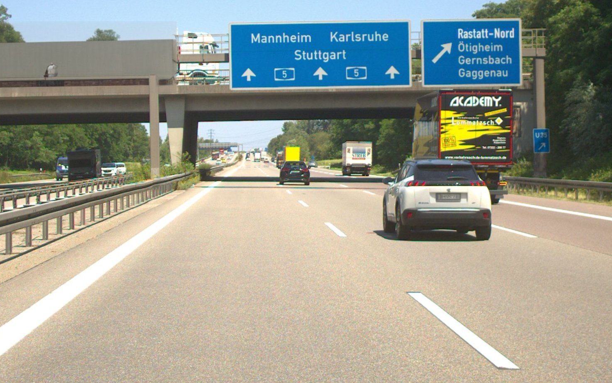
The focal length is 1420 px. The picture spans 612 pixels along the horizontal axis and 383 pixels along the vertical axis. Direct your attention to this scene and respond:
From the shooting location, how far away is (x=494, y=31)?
74.7 meters

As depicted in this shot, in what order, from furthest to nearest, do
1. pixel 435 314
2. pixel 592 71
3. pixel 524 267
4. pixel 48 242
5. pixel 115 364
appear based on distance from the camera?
pixel 592 71 > pixel 48 242 > pixel 524 267 > pixel 435 314 > pixel 115 364

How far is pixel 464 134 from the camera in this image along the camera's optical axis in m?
48.1

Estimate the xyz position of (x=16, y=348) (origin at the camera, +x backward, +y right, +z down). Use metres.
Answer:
(-11.64, -2.37, 1.28)

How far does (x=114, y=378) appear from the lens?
9904mm

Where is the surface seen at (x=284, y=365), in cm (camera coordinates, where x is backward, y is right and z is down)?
(-1055, -16, 128)

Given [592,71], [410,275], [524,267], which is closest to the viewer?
[410,275]

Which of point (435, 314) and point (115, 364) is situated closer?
point (115, 364)

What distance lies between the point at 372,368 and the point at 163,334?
98.4 inches

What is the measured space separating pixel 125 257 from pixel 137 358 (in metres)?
10.7

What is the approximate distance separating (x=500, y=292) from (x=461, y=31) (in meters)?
59.3

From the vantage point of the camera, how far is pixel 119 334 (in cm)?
1223

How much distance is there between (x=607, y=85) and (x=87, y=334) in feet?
205

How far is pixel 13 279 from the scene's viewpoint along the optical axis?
687 inches

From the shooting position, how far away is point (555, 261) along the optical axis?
21.4 metres

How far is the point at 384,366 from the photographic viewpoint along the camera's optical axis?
10538mm

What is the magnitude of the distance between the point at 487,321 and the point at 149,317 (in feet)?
10.6

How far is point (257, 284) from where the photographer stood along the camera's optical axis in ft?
56.7

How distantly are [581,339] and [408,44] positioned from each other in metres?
63.1

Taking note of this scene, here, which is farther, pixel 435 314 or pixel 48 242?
pixel 48 242

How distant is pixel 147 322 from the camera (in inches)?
517

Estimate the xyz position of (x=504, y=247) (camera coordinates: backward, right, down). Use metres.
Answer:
(-25.07, 3.48, 0.96)

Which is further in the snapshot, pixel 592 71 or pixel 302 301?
pixel 592 71
